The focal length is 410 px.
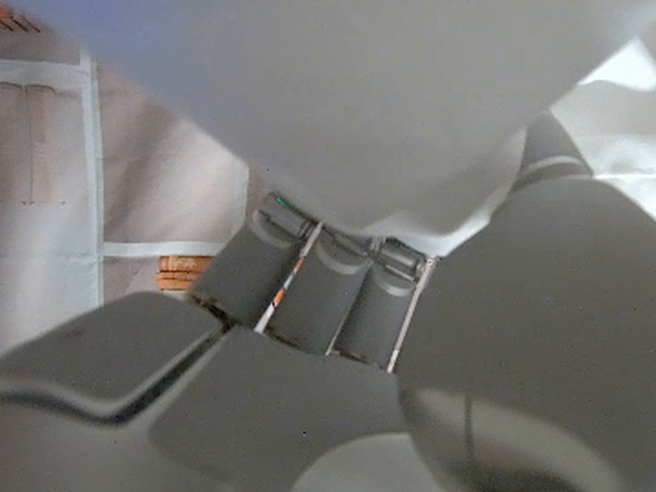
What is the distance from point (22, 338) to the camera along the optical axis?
613mm

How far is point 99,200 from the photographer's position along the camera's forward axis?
0.583 m

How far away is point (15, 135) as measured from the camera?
0.565 metres

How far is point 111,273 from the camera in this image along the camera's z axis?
23.64 inches

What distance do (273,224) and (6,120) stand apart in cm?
59.2

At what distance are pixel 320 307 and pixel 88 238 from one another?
22.63 inches

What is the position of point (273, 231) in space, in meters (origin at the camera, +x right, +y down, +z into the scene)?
(-0.013, -0.003, 0.107)

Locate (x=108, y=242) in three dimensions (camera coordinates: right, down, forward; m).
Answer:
(-0.278, -0.003, 0.593)

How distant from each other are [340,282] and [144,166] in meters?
0.534

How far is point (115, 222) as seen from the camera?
589 mm

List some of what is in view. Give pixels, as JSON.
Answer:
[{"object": "tissue", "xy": [413, 66]}]

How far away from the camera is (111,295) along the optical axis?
604 millimetres

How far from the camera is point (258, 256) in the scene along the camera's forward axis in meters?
0.103

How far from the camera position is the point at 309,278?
10.4cm
